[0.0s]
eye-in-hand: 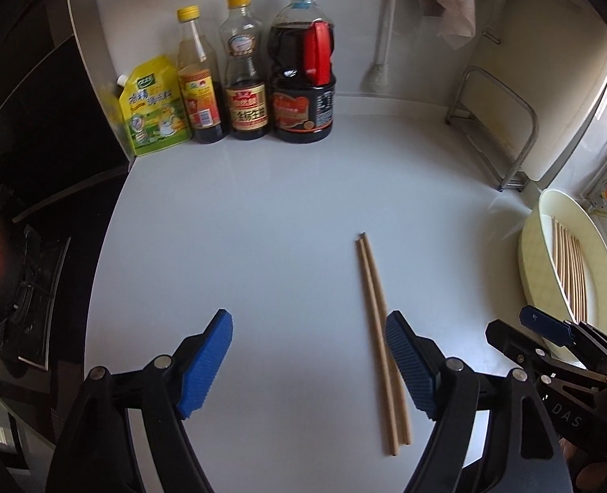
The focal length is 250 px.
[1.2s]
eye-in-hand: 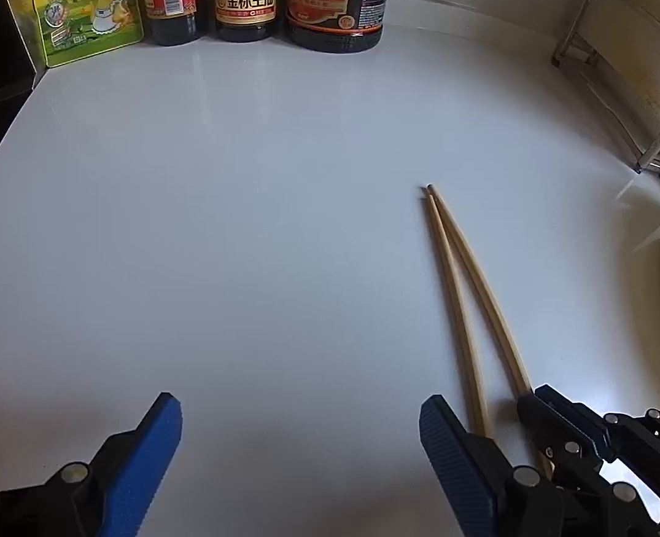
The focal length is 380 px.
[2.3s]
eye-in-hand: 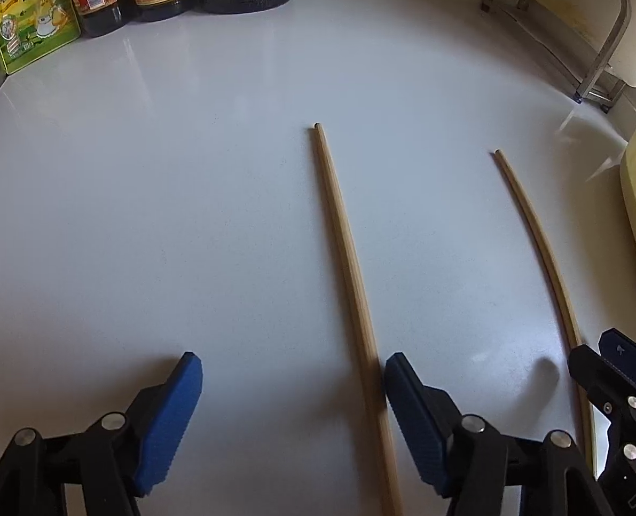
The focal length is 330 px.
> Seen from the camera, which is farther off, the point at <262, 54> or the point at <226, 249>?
the point at <262, 54>
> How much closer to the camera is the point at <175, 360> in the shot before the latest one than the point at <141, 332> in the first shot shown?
5.4 centimetres
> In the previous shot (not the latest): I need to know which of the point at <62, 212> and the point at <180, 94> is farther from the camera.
the point at <180, 94>
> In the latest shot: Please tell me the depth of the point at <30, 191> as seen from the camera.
approximately 14.9 centimetres
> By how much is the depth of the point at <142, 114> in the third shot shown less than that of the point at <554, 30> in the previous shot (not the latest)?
20.4 centimetres
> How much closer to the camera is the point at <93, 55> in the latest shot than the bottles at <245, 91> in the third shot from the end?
8.4 centimetres
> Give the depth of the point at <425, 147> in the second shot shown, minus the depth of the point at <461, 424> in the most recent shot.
19.4 centimetres
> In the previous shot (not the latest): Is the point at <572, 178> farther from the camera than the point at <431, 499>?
yep
